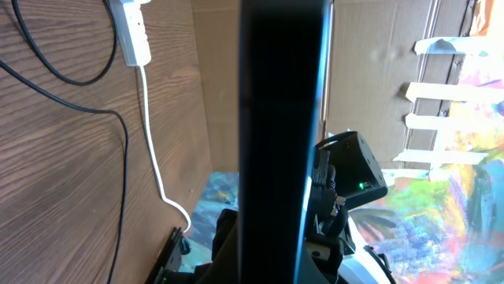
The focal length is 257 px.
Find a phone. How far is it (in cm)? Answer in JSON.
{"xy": [285, 118], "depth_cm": 4.7}
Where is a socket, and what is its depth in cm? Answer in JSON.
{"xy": [134, 32], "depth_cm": 45.0}
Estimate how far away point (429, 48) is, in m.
0.80
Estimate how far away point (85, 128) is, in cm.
36.6
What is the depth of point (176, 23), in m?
0.70
